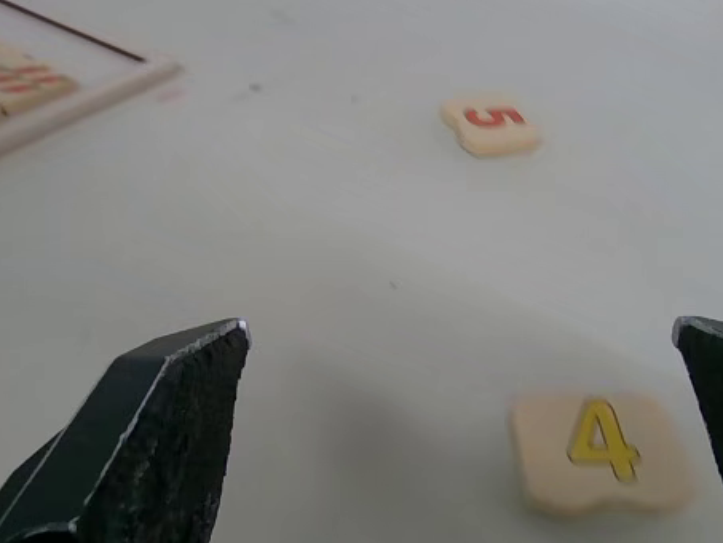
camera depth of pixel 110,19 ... 29.4 cm
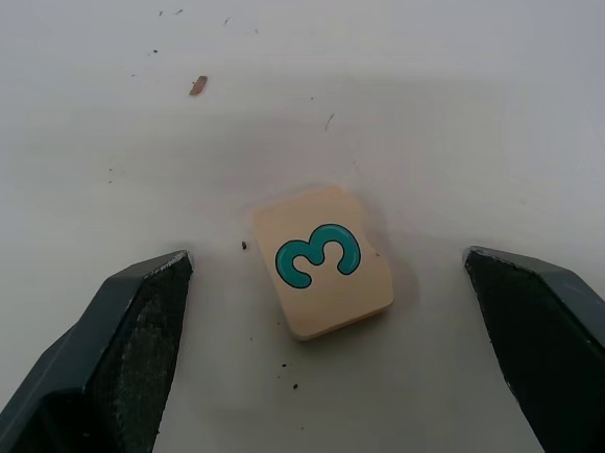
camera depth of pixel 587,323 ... 6.3 cm
